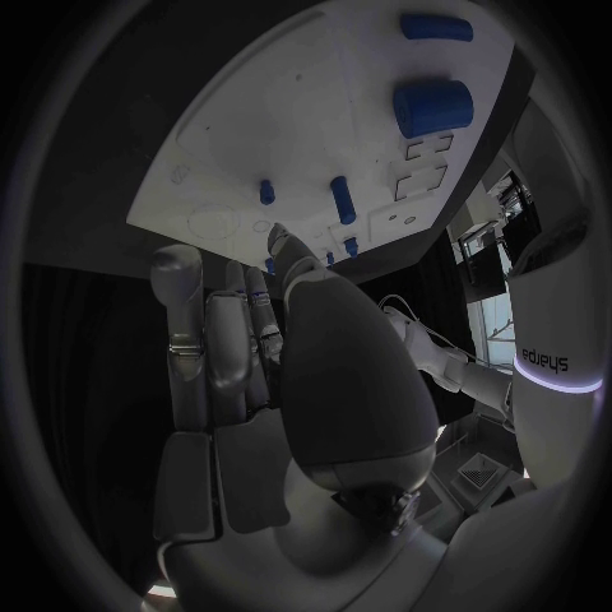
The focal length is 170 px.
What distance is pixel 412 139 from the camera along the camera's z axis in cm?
11.2

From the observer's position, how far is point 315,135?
0.336ft

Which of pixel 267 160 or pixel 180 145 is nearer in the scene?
pixel 180 145

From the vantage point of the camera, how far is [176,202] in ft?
0.42

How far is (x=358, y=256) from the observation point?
0.42 metres

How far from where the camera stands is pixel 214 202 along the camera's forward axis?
0.15 metres

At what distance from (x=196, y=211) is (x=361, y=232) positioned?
257mm

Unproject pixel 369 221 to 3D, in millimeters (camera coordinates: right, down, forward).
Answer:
(110, -110, 254)

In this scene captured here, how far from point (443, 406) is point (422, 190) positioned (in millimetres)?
1647

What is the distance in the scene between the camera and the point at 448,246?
1.12 meters

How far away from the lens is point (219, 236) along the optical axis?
0.662ft

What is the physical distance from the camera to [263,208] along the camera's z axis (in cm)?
16.7

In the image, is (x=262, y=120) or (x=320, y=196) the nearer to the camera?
(x=262, y=120)

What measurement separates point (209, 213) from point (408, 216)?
11.95 inches

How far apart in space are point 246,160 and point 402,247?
46.6 centimetres

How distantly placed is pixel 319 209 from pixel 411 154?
0.11m

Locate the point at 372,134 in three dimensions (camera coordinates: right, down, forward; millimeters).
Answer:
(64, -123, 117)

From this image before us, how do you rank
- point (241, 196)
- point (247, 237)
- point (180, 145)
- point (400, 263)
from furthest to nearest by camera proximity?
point (400, 263)
point (247, 237)
point (241, 196)
point (180, 145)

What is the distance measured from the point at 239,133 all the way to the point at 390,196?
211 mm

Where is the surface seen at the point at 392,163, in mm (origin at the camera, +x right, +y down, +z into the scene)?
(101, -126, 150)

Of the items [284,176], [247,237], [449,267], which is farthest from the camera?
[449,267]

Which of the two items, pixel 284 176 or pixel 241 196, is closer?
pixel 284 176

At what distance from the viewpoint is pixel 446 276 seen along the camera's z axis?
113.3cm
